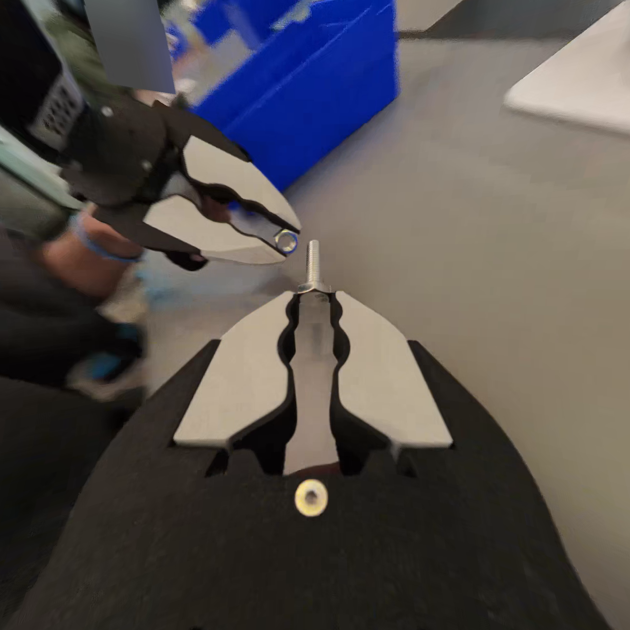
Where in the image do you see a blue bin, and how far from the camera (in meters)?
(306,95), 0.308 meters

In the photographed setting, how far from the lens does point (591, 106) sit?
0.735 ft

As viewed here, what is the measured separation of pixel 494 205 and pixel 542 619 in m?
0.26

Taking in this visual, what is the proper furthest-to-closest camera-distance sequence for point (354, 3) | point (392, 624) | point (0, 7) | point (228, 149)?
point (354, 3) → point (228, 149) → point (0, 7) → point (392, 624)

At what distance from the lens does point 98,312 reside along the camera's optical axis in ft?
1.16

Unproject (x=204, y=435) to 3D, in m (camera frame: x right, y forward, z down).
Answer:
(-0.027, 0.064, 0.029)

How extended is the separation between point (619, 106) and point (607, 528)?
0.30 metres

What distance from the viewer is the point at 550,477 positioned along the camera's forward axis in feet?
0.45

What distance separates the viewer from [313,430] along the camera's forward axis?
0.654 feet

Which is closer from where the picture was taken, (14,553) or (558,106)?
(14,553)

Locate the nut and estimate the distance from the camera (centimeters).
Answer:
[286, 241], 18.8 centimeters

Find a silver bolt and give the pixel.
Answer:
(312,265)

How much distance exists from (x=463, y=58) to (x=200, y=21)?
1.40 meters

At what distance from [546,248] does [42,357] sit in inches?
20.20

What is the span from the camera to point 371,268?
9.78 inches

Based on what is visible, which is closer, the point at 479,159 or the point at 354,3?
the point at 479,159

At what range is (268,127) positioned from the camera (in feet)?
1.02

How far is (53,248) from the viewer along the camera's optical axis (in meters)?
0.30

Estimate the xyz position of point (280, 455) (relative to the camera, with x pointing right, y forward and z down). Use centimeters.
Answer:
(-2.6, 20.0, 10.6)

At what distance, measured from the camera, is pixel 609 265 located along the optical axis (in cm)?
16.9
